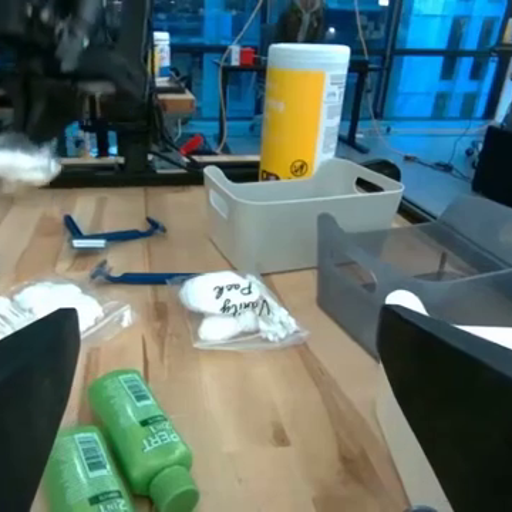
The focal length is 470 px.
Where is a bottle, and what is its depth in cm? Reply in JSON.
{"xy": [151, 450], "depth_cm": 24.7}
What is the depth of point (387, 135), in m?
5.135
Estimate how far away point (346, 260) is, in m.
0.367
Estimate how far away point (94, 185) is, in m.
0.734
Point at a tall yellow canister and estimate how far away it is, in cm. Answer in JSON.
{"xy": [306, 66], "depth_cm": 58.6}
